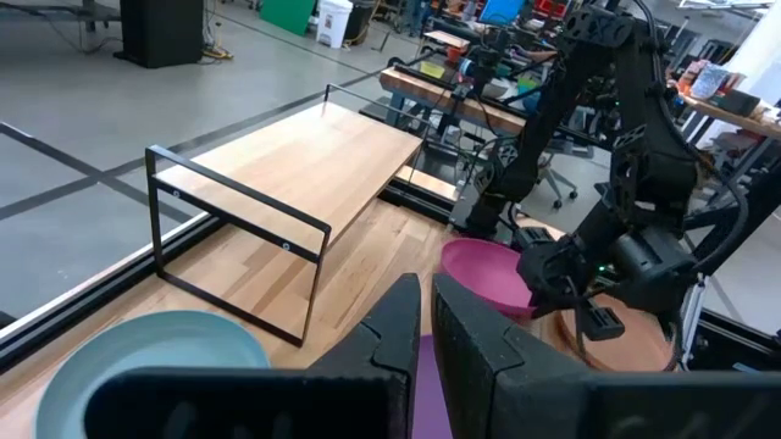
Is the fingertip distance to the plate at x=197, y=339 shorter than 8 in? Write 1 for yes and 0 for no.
0
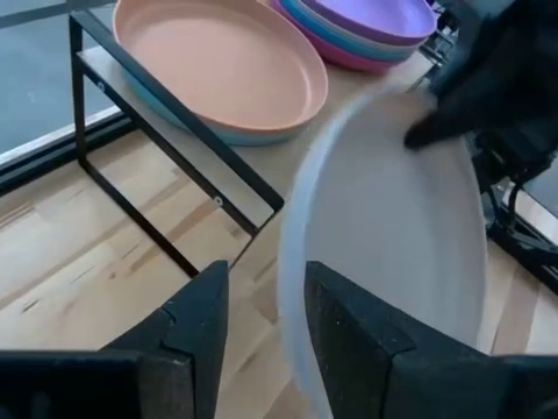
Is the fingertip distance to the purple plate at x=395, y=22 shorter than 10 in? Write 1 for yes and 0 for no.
0
